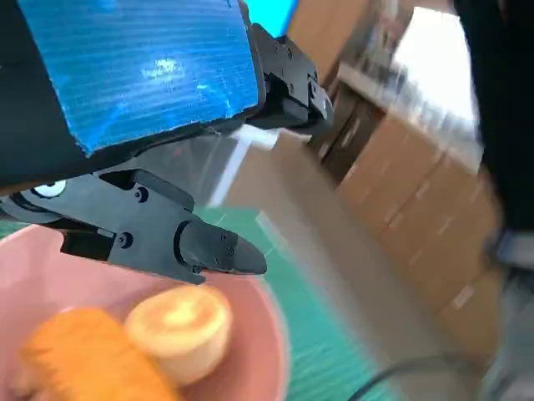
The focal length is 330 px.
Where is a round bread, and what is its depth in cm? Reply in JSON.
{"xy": [179, 328], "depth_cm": 23.8}
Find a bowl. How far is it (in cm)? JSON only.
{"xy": [267, 334], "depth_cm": 23.7}
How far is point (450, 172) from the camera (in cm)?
205.5
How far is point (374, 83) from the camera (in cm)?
284.2
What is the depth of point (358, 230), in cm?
251.9
